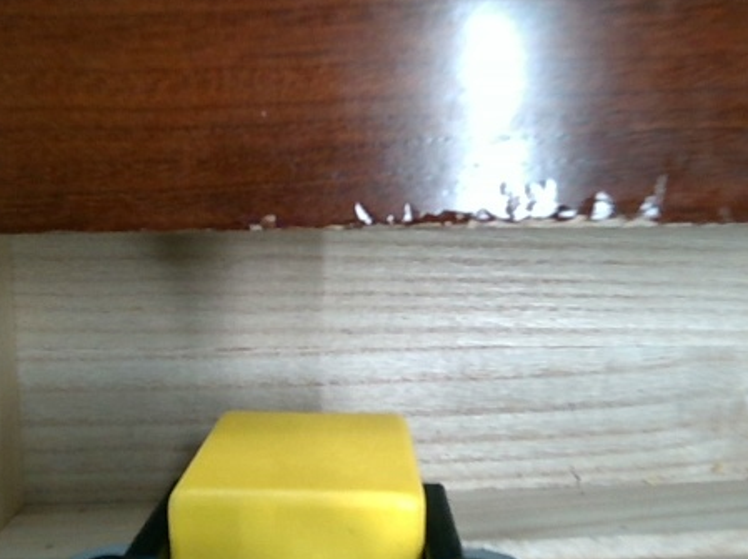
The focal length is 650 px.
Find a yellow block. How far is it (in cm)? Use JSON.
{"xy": [295, 509], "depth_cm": 12.5}
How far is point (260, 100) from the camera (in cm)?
14.7
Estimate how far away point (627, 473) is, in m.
0.251
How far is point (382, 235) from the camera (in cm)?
23.7
